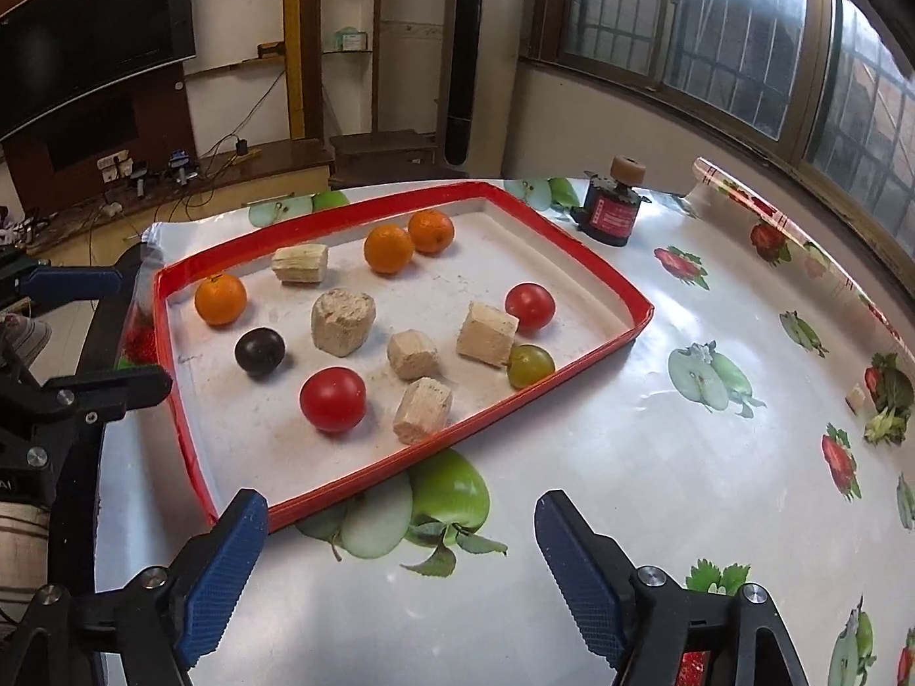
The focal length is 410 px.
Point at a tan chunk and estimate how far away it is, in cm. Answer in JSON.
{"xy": [343, 317], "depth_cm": 21.5}
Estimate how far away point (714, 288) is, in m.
0.323
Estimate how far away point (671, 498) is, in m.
0.181
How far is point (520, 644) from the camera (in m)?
0.140
